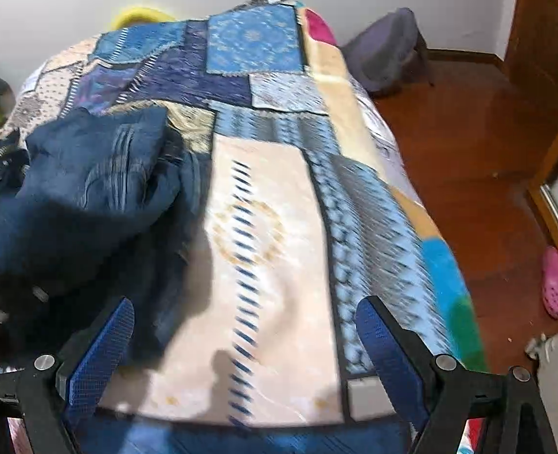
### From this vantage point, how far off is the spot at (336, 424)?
approx. 6.0 inches

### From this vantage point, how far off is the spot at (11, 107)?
approx. 43.8 inches

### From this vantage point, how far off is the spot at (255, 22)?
approx. 20.9 inches

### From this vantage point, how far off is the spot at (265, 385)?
approx. 6.5 inches

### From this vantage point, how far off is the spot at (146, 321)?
approx. 6.6 inches

